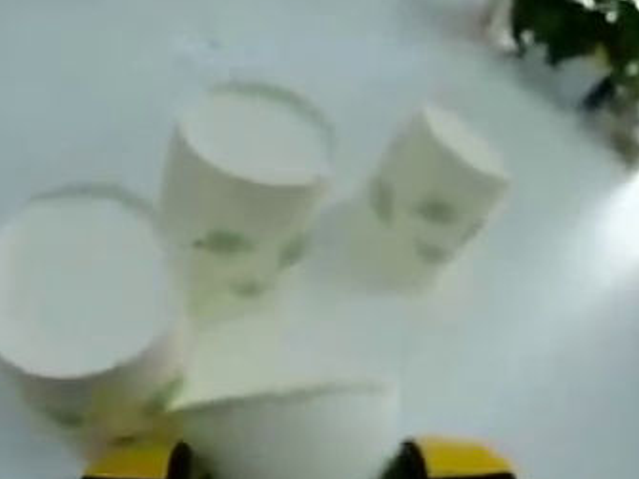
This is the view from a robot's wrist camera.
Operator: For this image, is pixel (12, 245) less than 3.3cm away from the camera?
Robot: Nope
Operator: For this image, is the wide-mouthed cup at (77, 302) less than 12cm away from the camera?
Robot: Yep
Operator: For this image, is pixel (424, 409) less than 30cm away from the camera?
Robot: Yep
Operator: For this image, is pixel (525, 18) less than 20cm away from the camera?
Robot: Nope
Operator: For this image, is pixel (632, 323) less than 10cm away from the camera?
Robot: Nope
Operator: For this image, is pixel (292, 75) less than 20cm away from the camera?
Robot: Nope
